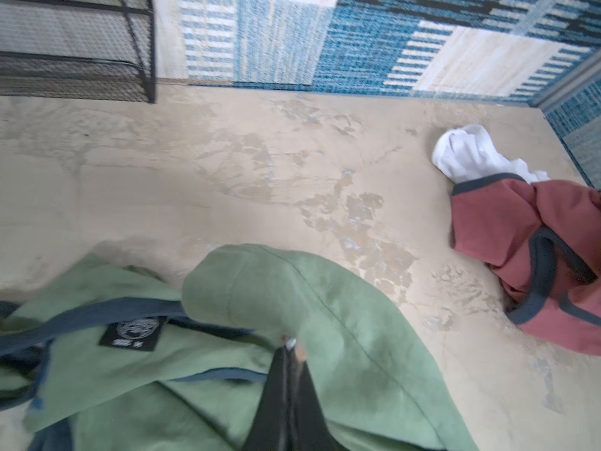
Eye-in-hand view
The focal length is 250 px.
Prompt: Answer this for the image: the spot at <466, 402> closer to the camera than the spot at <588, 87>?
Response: Yep.

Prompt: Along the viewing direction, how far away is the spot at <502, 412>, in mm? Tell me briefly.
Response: Approximately 311 millimeters.

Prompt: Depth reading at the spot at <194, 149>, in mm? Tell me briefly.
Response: Maybe 319 millimeters.

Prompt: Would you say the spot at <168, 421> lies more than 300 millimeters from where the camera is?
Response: Nope.

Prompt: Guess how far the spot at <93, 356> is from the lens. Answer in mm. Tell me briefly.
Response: Around 177 millimeters.

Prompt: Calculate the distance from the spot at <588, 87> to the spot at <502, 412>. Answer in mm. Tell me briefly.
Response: Approximately 637 millimeters.

